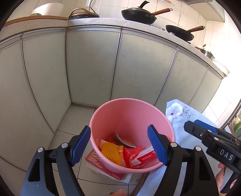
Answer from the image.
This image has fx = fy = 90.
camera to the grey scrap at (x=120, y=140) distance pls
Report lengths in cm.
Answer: 34.5 cm
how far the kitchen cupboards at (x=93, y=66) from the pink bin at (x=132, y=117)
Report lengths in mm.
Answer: 462 mm
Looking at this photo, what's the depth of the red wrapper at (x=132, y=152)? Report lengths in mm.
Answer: 285 mm
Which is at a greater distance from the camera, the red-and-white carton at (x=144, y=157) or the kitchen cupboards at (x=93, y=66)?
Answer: The kitchen cupboards
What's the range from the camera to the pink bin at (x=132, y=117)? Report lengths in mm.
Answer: 336 mm
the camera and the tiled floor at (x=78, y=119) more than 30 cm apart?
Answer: Yes
